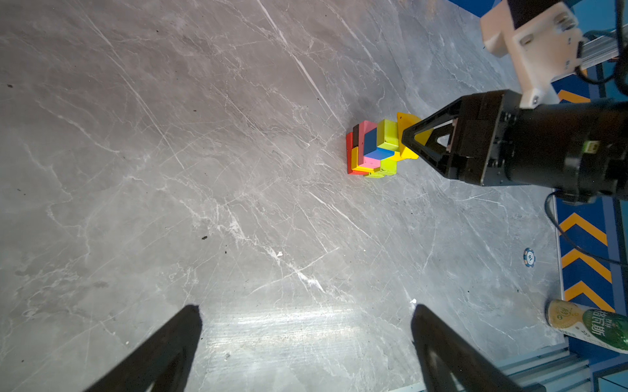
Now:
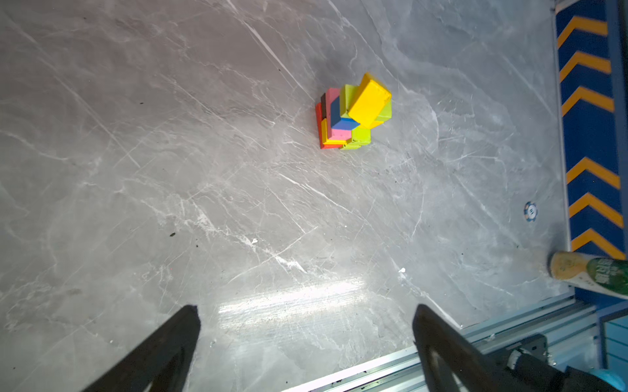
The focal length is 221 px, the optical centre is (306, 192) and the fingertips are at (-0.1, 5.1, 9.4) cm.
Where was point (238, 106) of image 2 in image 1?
[279, 125]
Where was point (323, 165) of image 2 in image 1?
[349, 189]
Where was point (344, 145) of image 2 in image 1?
[370, 173]
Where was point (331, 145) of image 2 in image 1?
[358, 172]
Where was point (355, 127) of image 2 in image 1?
[385, 157]
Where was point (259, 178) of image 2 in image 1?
[290, 194]
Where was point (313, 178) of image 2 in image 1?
[339, 200]
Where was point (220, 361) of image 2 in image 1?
[233, 377]
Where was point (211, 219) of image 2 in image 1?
[242, 227]
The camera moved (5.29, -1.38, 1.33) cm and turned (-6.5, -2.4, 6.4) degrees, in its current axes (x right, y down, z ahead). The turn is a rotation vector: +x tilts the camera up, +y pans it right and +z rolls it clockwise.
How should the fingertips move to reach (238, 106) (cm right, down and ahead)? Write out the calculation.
Match in image 1: (279, 125)
Lens distortion: small
Without the rotation = (279, 125) rotated by (6.5, 2.4, -6.4) degrees = (278, 100)
Disparity in x = 278 - 238 = 40 px
Pixels from centre = 278 - 306 = -28 px
Depth = (focal length × move right - pixels from centre × move ahead) / disparity = (221 × 5.29 - (-28) × 1.33) / 40 = (1169.09 - (-37.24)) / 40 = 1206.33 / 40 = 30.2 cm
Right of the camera ≈ -9.2 cm
Down from the camera ≈ -11.1 cm
Offset = (right, down, depth) - fingertips = (-9.2, -11.1, 30.2) - (-0.1, 5.1, 9.4) = (-9.1, -16.2, 20.8) cm
Between the fingers? no
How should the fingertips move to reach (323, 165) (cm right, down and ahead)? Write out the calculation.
Match in image 1: (349, 189)
Lens distortion: small
Without the rotation = (349, 189) rotated by (6.5, 2.4, -6.4) degrees = (357, 158)
Disparity in x = 357 - 323 = 34 px
Pixels from centre = 357 - 306 = 51 px
Depth = (focal length × move right - pixels from centre × move ahead) / disparity = (221 × 5.29 - 51 × 1.33) / 34 = (1169.09 - 67.83) / 34 = 1101.26 / 34 = 32.4 cm
Right of the camera ≈ 2.6 cm
Down from the camera ≈ -3.8 cm
Offset = (right, down, depth) - fingertips = (2.6, -3.8, 32.4) - (-0.1, 5.1, 9.4) = (2.7, -8.9, 23.0) cm
Between the fingers? no
